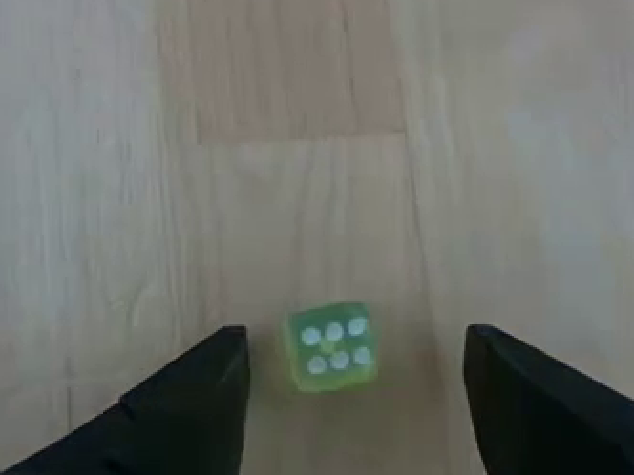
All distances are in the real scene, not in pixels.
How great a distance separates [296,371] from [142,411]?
40 millimetres

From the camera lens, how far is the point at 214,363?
88 mm

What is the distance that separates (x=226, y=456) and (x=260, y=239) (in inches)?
1.64

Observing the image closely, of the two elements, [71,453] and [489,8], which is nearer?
[71,453]

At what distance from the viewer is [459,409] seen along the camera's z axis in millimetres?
118

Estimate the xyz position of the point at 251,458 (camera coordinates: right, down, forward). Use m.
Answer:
(-0.012, 0.040, 0.109)

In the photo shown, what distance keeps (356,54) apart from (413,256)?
1.65 inches

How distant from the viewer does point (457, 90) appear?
0.419 feet

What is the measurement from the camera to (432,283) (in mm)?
121

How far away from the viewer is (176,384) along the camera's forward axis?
0.080 metres

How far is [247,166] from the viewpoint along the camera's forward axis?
0.383 feet

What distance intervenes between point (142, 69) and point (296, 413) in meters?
0.070

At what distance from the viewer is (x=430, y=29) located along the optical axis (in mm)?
129

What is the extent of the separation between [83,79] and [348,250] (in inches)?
2.32

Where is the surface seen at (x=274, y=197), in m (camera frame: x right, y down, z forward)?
(-0.008, -0.008, 0.117)

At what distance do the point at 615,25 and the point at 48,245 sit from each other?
12.6cm

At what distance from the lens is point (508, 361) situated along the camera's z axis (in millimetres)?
90

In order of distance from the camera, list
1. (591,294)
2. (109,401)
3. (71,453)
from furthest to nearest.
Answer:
(591,294)
(109,401)
(71,453)

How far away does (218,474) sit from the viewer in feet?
0.272

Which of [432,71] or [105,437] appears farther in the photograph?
[432,71]

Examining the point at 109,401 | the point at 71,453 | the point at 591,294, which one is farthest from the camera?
the point at 591,294

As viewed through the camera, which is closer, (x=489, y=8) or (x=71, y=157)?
(x=71, y=157)

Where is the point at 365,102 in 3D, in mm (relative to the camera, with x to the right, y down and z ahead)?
(9, -27, 123)
